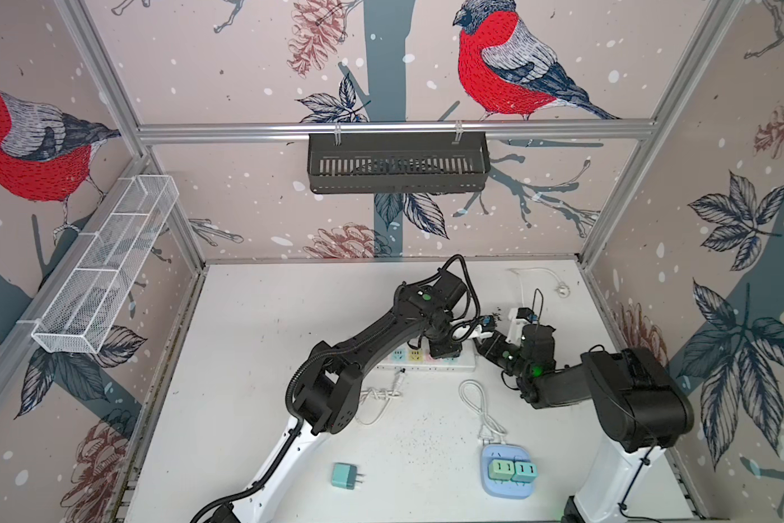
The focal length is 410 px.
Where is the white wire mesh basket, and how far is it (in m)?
(79, 322), 0.709 m
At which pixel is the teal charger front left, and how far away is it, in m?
(344, 476), 0.818 m
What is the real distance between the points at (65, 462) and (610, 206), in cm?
139.4
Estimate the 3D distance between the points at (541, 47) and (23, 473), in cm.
123.1
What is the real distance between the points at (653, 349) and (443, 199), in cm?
63.6
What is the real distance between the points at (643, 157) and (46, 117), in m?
1.262
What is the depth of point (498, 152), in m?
1.019
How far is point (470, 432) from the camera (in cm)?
89.7
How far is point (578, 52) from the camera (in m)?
0.849
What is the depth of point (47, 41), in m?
0.728
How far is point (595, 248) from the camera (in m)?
1.212
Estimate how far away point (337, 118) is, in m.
0.955
